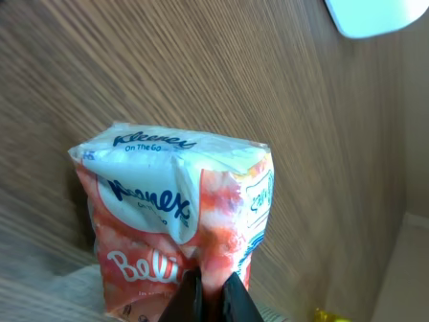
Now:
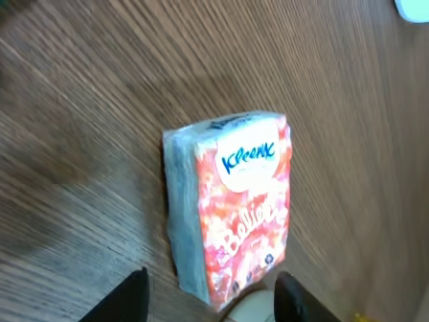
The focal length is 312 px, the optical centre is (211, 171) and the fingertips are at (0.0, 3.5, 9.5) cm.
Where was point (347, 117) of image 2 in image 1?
[295, 123]
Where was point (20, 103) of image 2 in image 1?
out of view
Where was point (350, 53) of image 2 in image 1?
[295, 64]
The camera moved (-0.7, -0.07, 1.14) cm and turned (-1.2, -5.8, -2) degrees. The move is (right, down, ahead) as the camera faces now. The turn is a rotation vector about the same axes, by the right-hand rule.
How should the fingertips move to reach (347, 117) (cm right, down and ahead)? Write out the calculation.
Same point in image 1: (295, 123)
Lens distortion: small
Without the rotation = (295, 123) rotated by (1.2, 5.8, 2) degrees = (332, 118)
Disparity in x = 332 - 347 = -15 px
Pixels from centre = 332 - 211 = 121 px
Depth = (focal length · move right - pixels from centre · move ahead) / disparity = (312 · (-0.7) - 121 · 1.14) / (-15) = (-218.4 - 137.94) / (-15) = -356.34 / (-15) = 23.8 cm
Right of the camera = (x - centre x) · depth / focal length = (347 - 211) · 23.8 / 312 = 10.4 cm
Down from the camera = (y - centre y) · depth / focal length = (117 - 171) · 23.8 / 312 = -4.1 cm
From the fingertips = (right, down, depth) - fingertips = (10.4, -4.1, 23.8) - (0.0, 3.5, 9.5) = (10.4, -7.6, 14.3) cm
If I closed now, would that point be between the fingertips? no
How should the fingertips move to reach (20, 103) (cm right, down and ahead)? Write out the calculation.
Same point in image 1: out of view, so can't triangulate
Estimated depth ≈ 8.7 cm
Right of the camera = (x - centre x) · depth / focal length = (20 - 211) · 8.7 / 312 = -5.3 cm
Down from the camera = (y - centre y) · depth / focal length = (103 - 171) · 8.7 / 312 = -1.9 cm
From the fingertips = (right, down, depth) - fingertips = (-5.3, -1.9, 8.7) - (0.0, 3.5, 9.5) = (-5.3, -5.4, -0.8) cm
If I closed now, would that point be between the fingertips? no
